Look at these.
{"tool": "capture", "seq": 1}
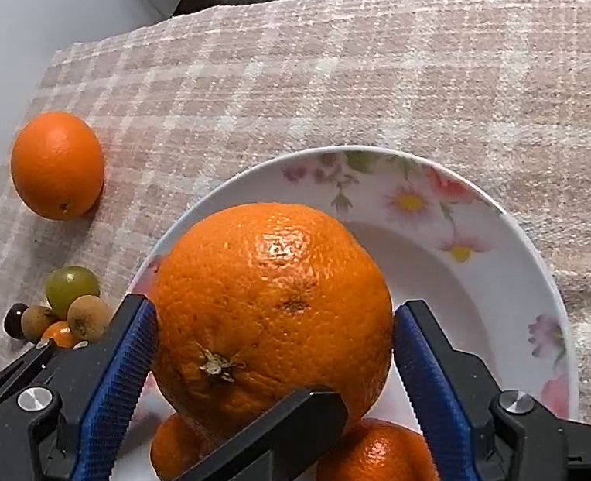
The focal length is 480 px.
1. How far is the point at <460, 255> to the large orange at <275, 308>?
about 68 mm
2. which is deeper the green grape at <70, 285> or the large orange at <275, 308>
the green grape
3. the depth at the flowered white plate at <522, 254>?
about 126 mm
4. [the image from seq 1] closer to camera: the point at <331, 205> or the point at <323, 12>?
the point at <331, 205>
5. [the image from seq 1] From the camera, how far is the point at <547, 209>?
about 156 mm
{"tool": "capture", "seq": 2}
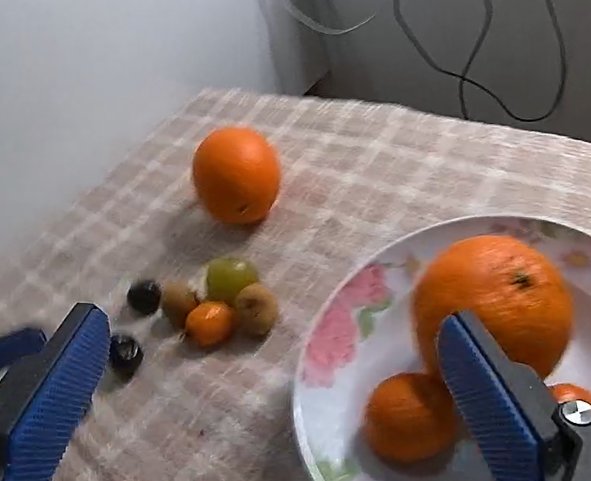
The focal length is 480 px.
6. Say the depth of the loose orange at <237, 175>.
about 312 mm
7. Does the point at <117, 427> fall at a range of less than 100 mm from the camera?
no
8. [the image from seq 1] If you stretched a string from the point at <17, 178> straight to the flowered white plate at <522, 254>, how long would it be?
about 281 mm
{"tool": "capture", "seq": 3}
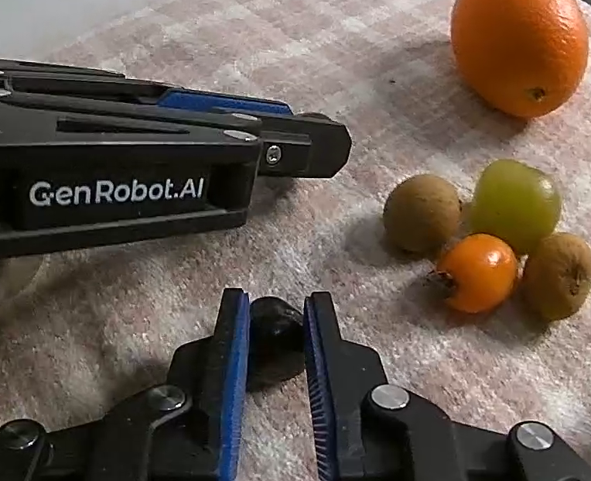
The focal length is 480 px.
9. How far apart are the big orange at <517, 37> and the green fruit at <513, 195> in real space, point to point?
about 69 mm
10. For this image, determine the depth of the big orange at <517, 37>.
about 162 mm
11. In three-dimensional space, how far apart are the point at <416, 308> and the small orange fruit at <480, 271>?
about 24 mm
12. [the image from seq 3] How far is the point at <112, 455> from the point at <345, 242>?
about 110 mm
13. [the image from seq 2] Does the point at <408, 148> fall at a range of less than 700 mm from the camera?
yes
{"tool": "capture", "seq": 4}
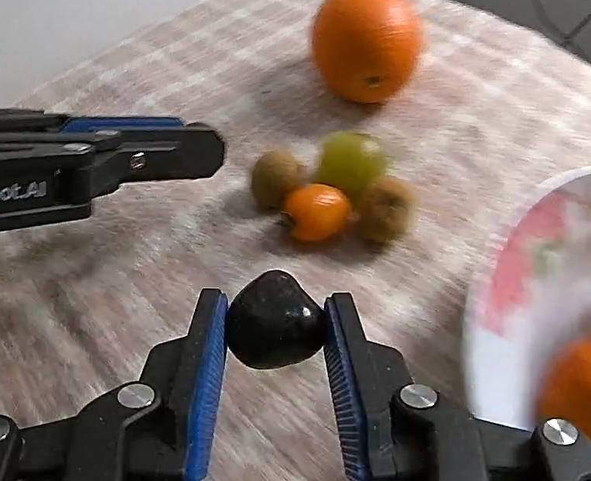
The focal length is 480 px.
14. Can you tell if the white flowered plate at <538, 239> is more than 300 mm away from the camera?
no
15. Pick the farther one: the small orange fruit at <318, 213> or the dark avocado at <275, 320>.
the small orange fruit
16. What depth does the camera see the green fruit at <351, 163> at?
about 205 mm
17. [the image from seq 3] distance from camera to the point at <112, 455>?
about 66 mm
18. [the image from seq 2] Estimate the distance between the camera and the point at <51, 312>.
about 327 mm
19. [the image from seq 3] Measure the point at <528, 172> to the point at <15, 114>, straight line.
about 150 mm
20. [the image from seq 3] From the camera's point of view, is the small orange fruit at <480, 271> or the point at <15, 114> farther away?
the small orange fruit at <480, 271>
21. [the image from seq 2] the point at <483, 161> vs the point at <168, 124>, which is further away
the point at <168, 124>
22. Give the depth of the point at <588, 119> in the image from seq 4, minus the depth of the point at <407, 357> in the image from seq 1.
134 mm
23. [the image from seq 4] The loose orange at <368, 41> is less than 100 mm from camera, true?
no
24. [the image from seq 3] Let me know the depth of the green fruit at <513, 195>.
about 146 mm
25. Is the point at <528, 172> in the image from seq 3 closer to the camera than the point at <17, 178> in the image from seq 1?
yes
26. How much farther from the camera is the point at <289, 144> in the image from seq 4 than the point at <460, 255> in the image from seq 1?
100 mm
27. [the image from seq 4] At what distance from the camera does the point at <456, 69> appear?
about 278 mm
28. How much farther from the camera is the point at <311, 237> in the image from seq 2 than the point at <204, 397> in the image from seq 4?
233 mm
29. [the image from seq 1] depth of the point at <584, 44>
about 165 mm
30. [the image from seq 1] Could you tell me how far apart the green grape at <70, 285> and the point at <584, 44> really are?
about 284 mm
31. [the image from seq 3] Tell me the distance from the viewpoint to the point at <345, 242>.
about 161 mm
